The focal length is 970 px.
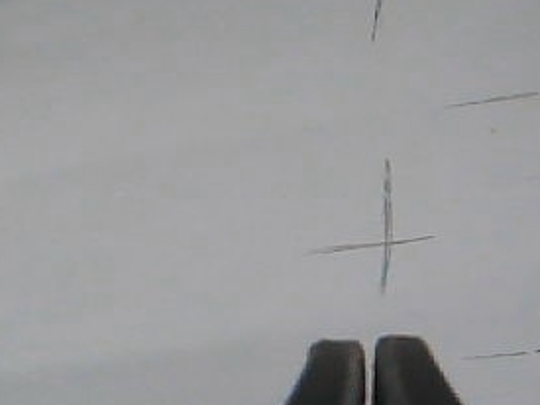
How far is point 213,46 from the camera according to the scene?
2.529 meters

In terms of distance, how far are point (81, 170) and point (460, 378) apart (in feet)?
3.132

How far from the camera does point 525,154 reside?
176.8cm

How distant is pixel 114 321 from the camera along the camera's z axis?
66.20 inches

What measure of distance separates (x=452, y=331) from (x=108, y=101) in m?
1.248

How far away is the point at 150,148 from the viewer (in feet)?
7.050

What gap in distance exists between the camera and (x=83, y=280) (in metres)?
1.798

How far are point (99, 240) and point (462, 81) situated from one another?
819mm

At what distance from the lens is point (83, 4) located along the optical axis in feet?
9.077

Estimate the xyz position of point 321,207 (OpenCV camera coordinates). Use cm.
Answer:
(9.4, 1.0, 180.1)

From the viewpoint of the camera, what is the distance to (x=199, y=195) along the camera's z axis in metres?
1.937

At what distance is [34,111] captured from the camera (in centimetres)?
228.2

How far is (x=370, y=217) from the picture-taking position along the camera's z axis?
1730 millimetres

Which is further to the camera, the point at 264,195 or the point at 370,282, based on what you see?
the point at 264,195

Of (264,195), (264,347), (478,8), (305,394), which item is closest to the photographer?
(305,394)

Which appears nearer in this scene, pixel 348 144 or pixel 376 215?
pixel 376 215

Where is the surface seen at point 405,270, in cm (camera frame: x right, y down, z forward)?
(22.2, 11.2, 158.3)

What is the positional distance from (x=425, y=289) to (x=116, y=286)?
22.12 inches

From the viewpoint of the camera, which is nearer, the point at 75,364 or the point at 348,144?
the point at 75,364

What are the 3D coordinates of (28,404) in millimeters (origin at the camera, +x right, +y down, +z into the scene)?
(-373, 313, 1576)

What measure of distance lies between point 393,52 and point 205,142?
497 millimetres

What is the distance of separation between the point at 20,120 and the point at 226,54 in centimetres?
53.1

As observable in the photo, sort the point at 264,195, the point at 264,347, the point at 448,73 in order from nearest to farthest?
the point at 264,347, the point at 264,195, the point at 448,73
